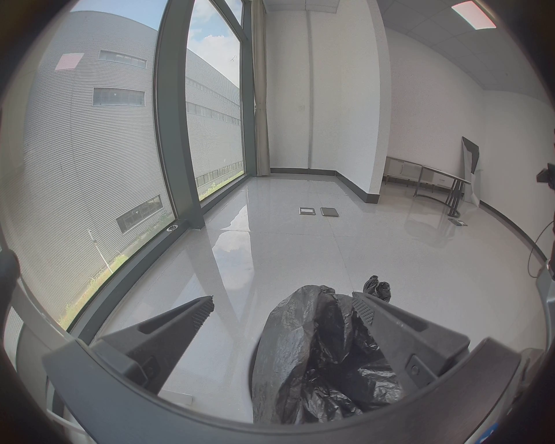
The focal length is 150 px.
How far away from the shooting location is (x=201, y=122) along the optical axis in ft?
3.149

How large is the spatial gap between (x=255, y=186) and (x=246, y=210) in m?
0.646

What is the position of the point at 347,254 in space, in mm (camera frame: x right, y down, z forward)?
(334, 151, 666)

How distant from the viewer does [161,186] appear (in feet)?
2.301

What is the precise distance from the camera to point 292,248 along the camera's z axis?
714 millimetres

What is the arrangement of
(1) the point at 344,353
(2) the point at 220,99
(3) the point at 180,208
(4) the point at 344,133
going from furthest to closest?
(4) the point at 344,133 → (2) the point at 220,99 → (3) the point at 180,208 → (1) the point at 344,353

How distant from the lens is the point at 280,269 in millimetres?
599

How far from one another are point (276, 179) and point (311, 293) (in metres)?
1.907

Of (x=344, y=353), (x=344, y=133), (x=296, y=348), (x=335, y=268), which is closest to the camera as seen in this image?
(x=296, y=348)

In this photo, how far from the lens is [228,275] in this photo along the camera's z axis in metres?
0.567

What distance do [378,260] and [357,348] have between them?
0.555 metres

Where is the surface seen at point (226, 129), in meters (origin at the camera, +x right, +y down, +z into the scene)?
(-0.539, -0.994, 1.400)

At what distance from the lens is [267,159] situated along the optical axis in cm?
201.5

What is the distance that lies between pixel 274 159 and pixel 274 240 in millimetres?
1823

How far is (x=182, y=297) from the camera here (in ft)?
1.495

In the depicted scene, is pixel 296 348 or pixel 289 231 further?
pixel 289 231

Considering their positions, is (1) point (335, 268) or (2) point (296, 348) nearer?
(2) point (296, 348)

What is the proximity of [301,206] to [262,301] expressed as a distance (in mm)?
846

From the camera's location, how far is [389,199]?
1.370m

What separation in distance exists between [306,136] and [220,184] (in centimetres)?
148.6

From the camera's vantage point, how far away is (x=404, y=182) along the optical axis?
1934 mm

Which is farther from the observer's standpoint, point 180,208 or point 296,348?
point 180,208

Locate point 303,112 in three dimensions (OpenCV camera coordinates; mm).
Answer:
(383, -1610, 1859)
